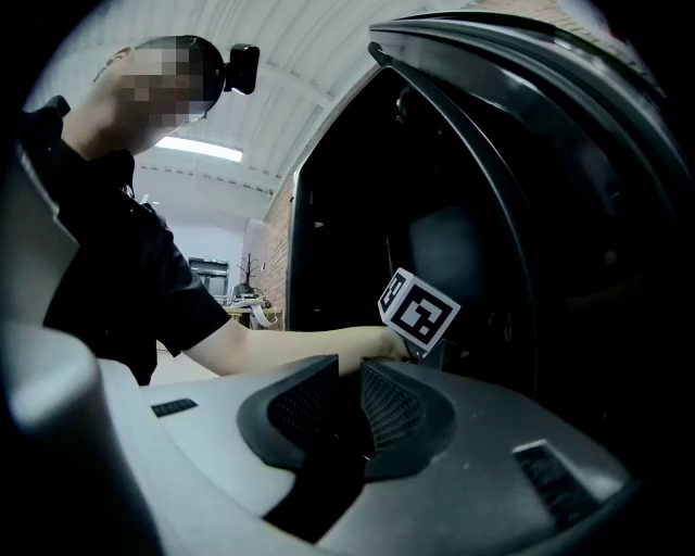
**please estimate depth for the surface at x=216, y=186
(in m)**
2.191 metres.

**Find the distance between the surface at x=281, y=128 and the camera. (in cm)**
158.8 centimetres.

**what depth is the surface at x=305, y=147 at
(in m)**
1.563 metres.

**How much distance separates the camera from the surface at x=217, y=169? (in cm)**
196.5 centimetres.

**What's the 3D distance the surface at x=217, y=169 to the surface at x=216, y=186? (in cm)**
32.6 centimetres.

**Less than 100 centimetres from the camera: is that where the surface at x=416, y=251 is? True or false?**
True.

